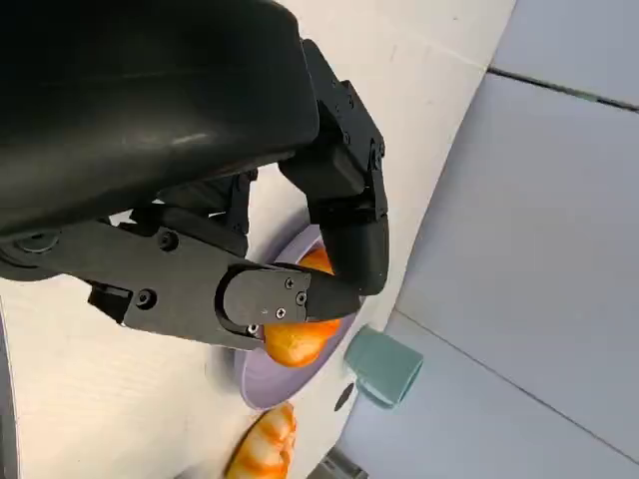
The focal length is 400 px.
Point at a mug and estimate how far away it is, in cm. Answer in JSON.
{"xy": [386, 366], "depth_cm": 51.0}
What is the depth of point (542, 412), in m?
0.535
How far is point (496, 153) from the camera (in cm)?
52.5
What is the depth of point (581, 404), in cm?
50.6
